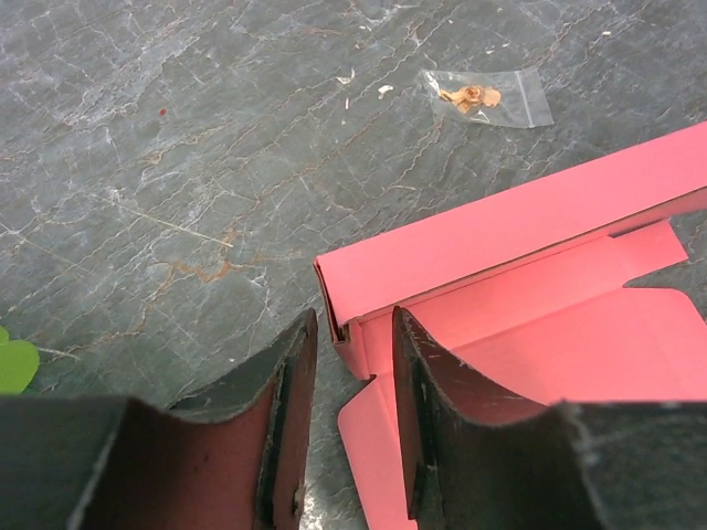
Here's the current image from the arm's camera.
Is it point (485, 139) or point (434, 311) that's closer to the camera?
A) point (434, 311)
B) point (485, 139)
A
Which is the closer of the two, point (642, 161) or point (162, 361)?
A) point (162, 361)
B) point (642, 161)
B
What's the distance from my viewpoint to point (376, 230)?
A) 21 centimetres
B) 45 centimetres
A
